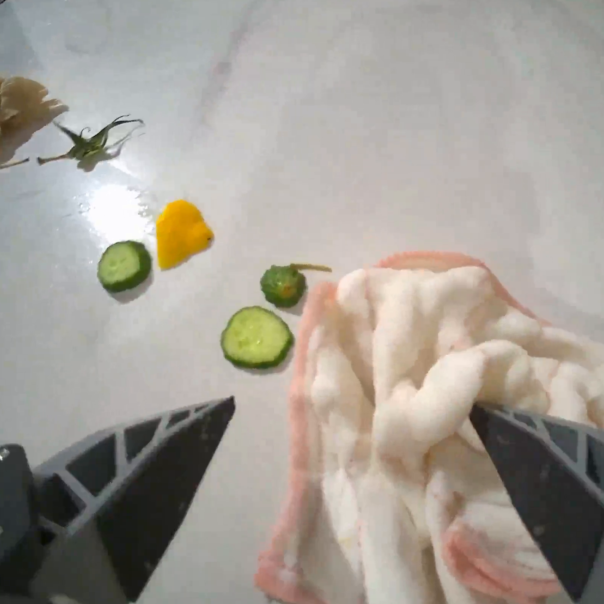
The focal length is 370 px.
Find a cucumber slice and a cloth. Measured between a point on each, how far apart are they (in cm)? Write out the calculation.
Cucumber slice: pixel (256, 338), depth ≈ 15.8 cm
Cloth: pixel (459, 556), depth ≈ 10.0 cm
Difference in the image plane ≈ 9.4 cm
Depth difference = 15.8 - 10.0 = 5.8 cm
Straight-line distance = √(difference in the image plane² + depth difference²) = √(9.4² + 5.8²) = 11.0 cm
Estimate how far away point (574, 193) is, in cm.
20.4
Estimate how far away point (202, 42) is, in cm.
27.2
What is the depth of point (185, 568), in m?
0.12
